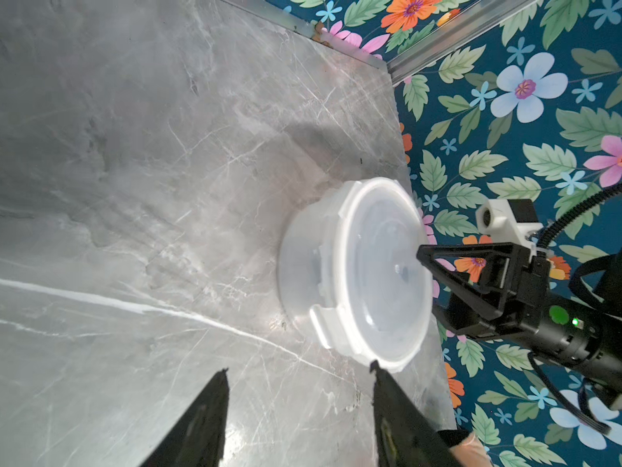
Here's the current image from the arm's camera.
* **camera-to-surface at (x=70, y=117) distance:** 15.9 centimetres
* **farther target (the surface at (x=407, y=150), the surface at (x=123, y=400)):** the surface at (x=407, y=150)
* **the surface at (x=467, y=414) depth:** 55.1 centimetres
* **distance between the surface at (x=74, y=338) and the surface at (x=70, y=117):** 12.6 centimetres
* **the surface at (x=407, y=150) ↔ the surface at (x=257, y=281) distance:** 43.7 centimetres
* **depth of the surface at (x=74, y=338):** 14.8 centimetres
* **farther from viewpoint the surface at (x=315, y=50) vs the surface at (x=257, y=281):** the surface at (x=315, y=50)
